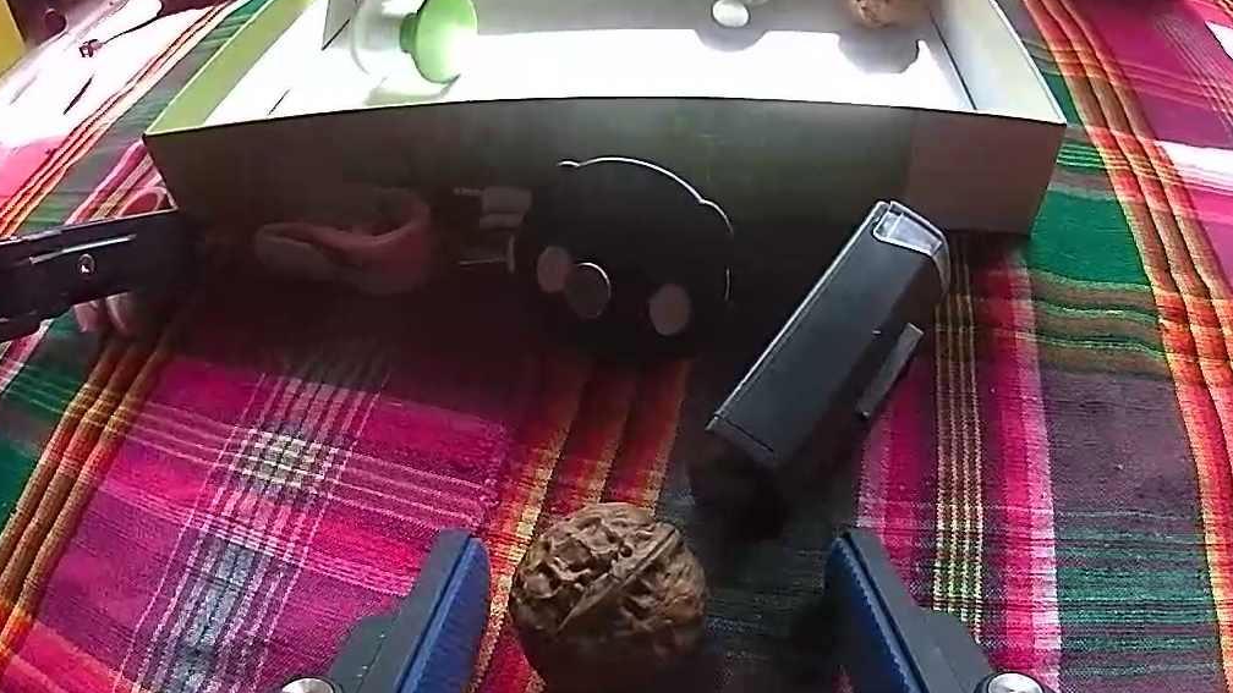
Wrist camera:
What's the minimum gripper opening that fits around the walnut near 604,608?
Approximately 2.9 centimeters.
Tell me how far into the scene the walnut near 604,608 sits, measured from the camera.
It's about 10.1 centimeters away.
